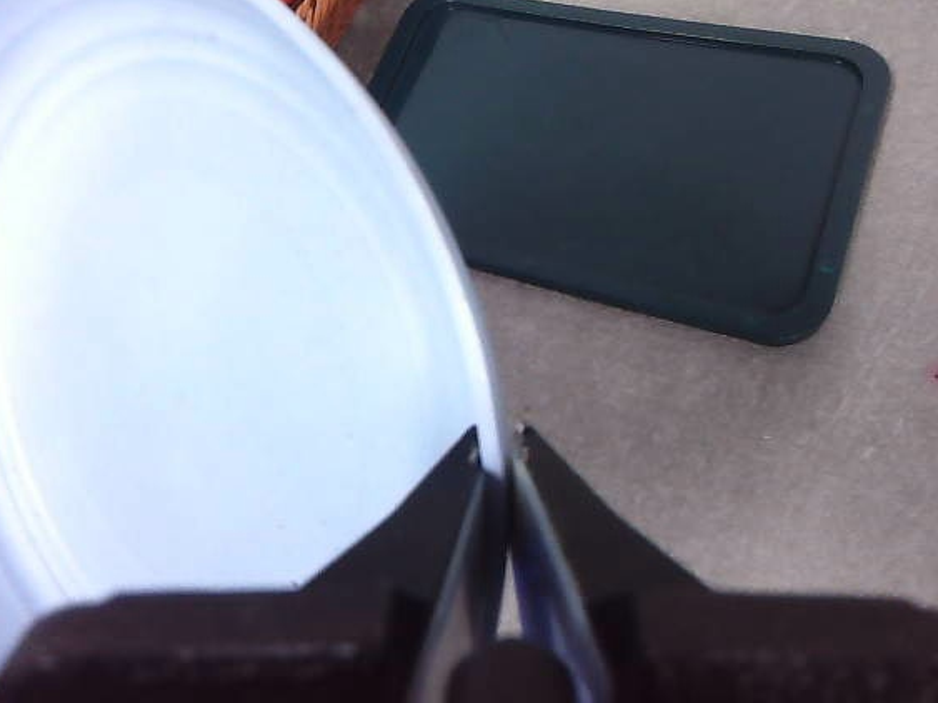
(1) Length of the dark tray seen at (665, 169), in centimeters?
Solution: roughly 26.8 cm
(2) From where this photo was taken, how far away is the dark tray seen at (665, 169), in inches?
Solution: roughly 14.9 in
